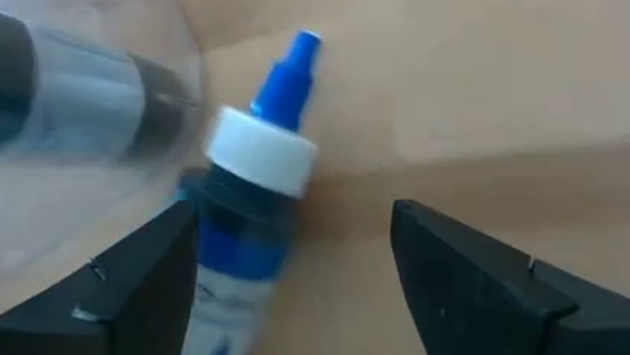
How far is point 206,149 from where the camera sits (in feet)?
0.505

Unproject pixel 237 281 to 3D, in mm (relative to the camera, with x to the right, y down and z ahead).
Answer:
(-20, 26, 123)

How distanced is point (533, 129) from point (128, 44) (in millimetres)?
131

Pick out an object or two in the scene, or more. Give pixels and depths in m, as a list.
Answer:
- dark bottle (9, 87): 0.100 m
- blue food coloring bottle (239, 228): 0.119 m

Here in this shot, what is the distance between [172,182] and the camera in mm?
158

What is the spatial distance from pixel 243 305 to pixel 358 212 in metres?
0.040

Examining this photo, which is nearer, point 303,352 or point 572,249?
point 572,249

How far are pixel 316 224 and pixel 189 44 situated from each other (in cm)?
7.3

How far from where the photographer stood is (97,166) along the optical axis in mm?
168

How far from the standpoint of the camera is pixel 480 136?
5.08 inches

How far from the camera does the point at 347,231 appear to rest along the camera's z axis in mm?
140

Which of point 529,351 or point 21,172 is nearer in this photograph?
point 529,351

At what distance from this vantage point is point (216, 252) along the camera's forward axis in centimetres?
12.0

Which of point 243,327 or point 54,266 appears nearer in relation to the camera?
point 243,327

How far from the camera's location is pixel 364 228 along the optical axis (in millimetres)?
138

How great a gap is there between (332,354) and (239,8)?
108 mm

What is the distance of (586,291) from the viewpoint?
70 mm

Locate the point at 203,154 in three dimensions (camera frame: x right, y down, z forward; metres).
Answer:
(-0.036, -0.007, 0.154)
